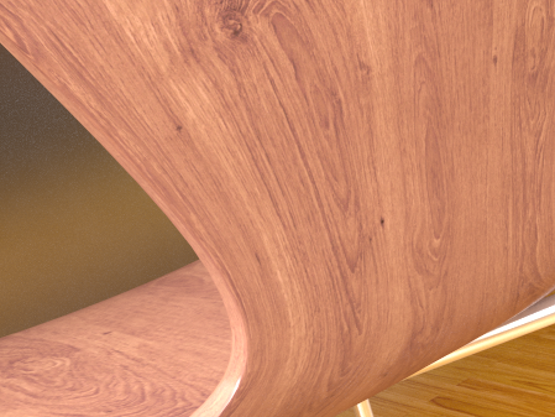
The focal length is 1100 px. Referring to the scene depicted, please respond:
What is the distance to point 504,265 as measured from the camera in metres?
0.39

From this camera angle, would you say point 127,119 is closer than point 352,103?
Yes

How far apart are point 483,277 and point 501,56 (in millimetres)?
79

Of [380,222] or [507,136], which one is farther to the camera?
[507,136]

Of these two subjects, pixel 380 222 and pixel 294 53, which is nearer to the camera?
pixel 294 53

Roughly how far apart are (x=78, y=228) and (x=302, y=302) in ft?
3.52

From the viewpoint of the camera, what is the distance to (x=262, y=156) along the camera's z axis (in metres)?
0.32

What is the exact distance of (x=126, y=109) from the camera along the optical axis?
0.29m

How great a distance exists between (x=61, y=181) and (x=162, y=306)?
83 centimetres

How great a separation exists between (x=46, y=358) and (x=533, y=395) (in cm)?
81

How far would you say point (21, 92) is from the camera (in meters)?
1.33

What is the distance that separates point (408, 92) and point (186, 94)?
8 cm

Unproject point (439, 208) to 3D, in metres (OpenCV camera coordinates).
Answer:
(0.05, 0.00, 0.36)

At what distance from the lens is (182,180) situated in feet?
0.99

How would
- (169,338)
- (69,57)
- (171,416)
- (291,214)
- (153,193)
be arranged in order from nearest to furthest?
(69,57) → (153,193) → (291,214) → (171,416) → (169,338)

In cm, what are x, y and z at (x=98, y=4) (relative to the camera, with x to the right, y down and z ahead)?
(-4, -5, 28)

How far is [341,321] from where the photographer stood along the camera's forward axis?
1.14 feet

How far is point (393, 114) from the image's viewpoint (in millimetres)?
340

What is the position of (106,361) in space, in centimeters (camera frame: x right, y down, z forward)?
(-8, 7, 50)

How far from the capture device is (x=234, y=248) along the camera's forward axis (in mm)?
317

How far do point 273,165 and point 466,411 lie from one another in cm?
95

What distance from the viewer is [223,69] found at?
30cm

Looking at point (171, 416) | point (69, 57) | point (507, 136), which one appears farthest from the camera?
point (171, 416)
